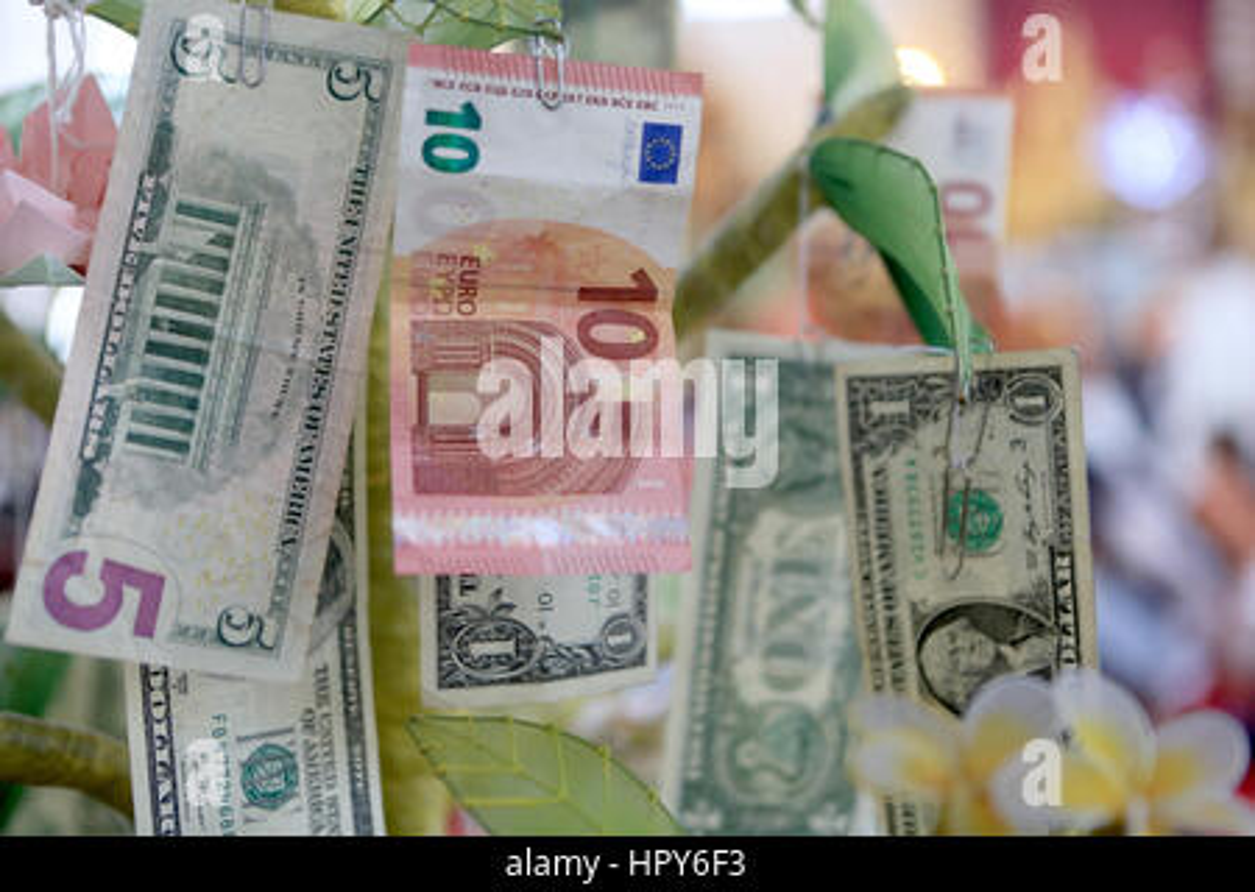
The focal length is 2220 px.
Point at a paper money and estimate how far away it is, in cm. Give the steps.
Location: (536, 313)
Opposite edges: (525, 570), (531, 62)
Apparent size = √((531 − 525)² + (570 − 62)²) = 508 px
Actual size ≈ 11.6 cm
Distance from the camera = focal length × actual size ÷ apparent size = 2220 × 11.6 ÷ 508 = 50.7 cm
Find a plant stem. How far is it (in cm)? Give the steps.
Location: (771, 216)
Opposite edges: (676, 335), (893, 87)
Apparent size = √((893 − 676)² + (335 − 87)²) = 330 px
Actual size ≈ 8.9 cm
Distance from the camera = focal length × actual size ÷ apparent size = 2220 × 8.9 ÷ 330 = 59.9 cm
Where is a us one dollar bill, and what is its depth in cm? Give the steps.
Location: (771, 623)
Opposite edges: (754, 829), (787, 344)
Apparent size = √((787 − 754)² + (829 − 344)²) = 486 px
Actual size ≈ 14.1 cm
Distance from the camera = focal length × actual size ÷ apparent size = 2220 × 14.1 ÷ 486 = 64.4 cm
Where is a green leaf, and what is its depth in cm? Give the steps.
Location: (536, 779)
Opposite edges: (414, 737), (679, 826)
Apparent size = √((679 − 414)² + (826 − 737)²) = 280 px
Actual size ≈ 6.5 cm
Distance from the camera = focal length × actual size ÷ apparent size = 2220 × 6.5 ÷ 280 = 51.5 cm
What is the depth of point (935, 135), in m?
0.654
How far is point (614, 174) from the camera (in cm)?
51.2
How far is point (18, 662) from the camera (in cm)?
59.5
